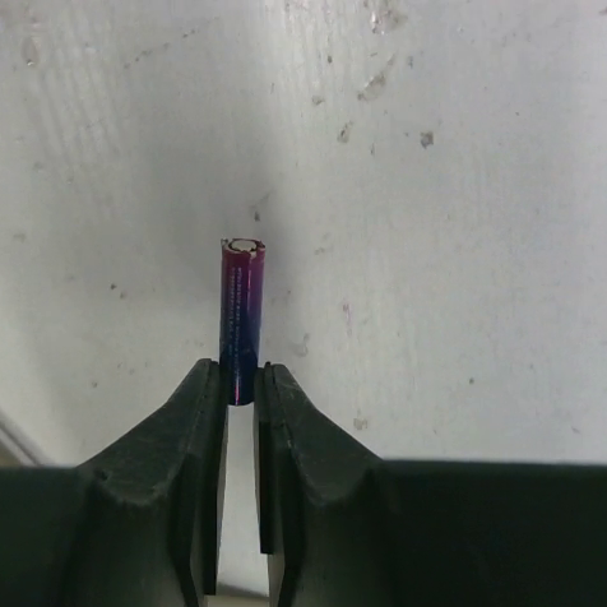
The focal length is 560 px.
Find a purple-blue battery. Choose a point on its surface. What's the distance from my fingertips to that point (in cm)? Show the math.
Where the fingertips would meet: pixel (239, 373), depth ≈ 14.9 cm
Purple-blue battery: pixel (241, 249), depth ≈ 12.7 cm
Ahead = object depth - fingertip depth = 12.7 - 14.9 = -2.2 cm
Right of the fingertips ≈ 0.1 cm
Down from the fingertips ≈ -3.1 cm
Total distance = sqrt(ahead^2 + right^2 + down^2) = sqrt((-2.2)^2 + 0.1^2 + (-3.1)^2) = 3.8 cm
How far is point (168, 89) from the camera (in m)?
0.140
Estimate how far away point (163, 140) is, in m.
0.145
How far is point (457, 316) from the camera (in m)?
0.172
